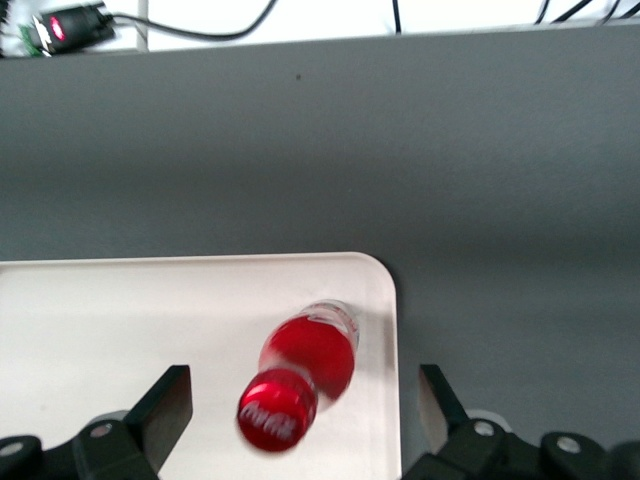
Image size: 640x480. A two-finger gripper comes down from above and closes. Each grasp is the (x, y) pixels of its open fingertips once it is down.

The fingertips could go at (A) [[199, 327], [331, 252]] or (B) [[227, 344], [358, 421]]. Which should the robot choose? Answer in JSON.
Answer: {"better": "B", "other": "misses"}

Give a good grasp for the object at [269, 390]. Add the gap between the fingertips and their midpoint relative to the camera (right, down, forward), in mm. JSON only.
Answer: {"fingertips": [[237, 364], [335, 421]], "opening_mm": 54, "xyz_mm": [-19, 73, 184]}

